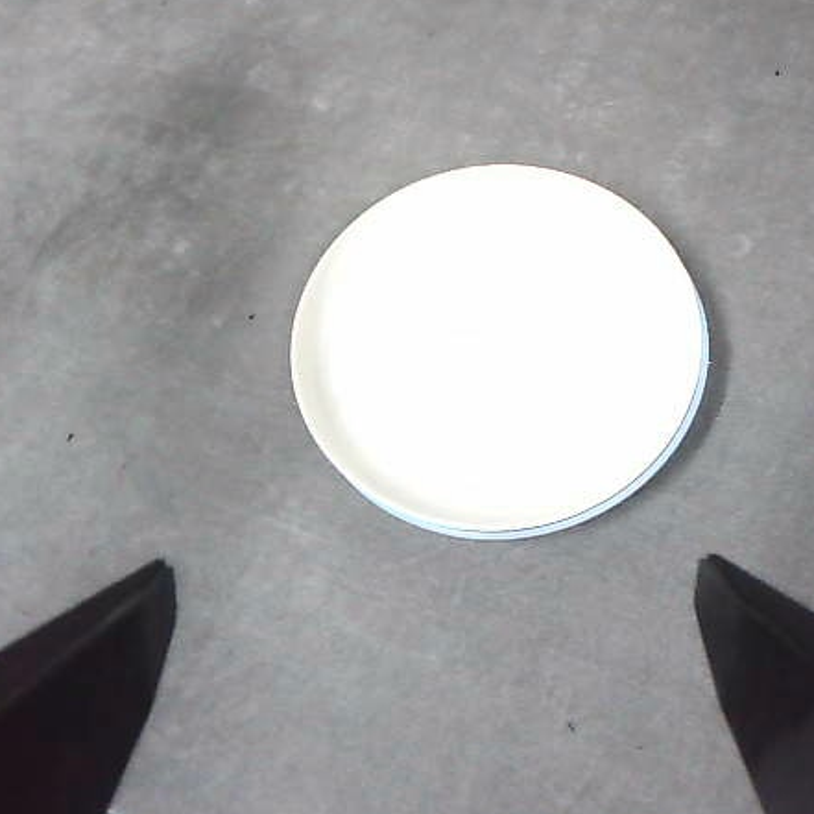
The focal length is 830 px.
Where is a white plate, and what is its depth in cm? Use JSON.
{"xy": [495, 342], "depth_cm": 44.0}
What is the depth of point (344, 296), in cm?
46.6
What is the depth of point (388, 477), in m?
0.410
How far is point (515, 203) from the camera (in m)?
0.466
